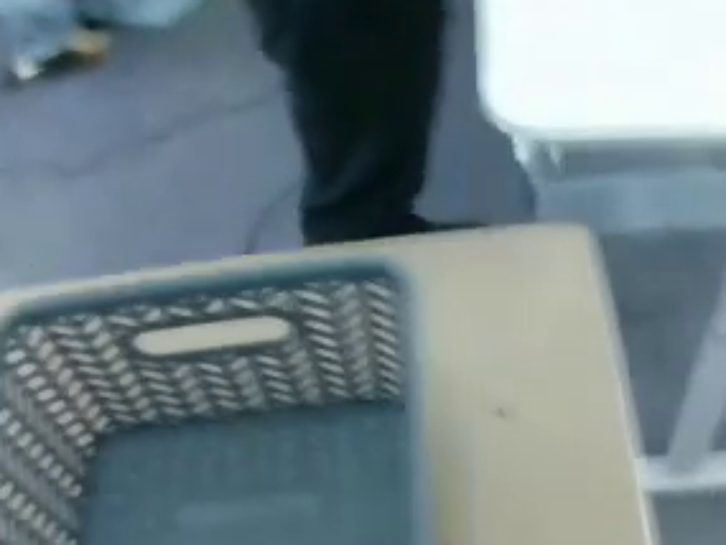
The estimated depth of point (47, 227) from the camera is 192.0 centimetres.
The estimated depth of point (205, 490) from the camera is 51.5 centimetres.
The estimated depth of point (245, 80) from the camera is 214.3 centimetres.
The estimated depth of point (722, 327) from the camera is 103.9 centimetres.
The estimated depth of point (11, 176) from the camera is 204.7 centimetres.
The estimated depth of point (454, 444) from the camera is 51.1 centimetres.
